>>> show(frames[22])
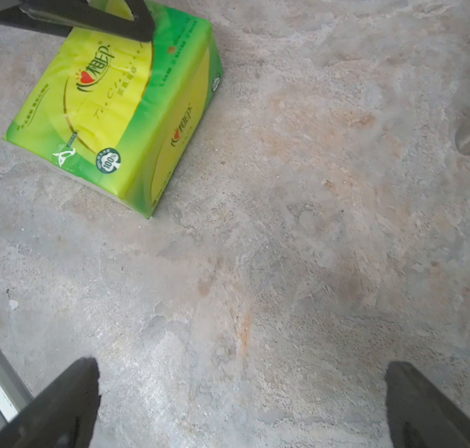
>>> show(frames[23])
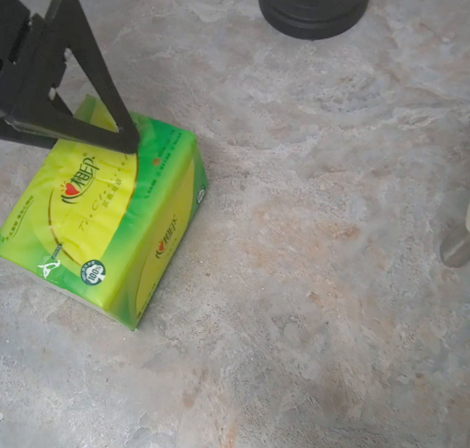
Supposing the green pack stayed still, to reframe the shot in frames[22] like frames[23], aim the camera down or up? up
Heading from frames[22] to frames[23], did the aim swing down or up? up
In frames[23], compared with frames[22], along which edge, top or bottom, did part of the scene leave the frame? bottom
